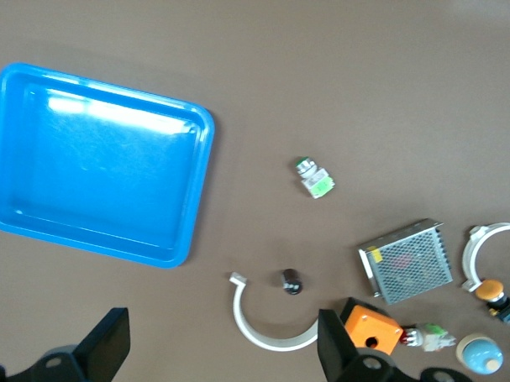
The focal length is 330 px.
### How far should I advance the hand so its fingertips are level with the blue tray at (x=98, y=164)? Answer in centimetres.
37.2

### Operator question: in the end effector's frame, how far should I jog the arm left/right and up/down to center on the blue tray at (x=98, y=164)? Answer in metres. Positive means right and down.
(-0.226, -0.097)

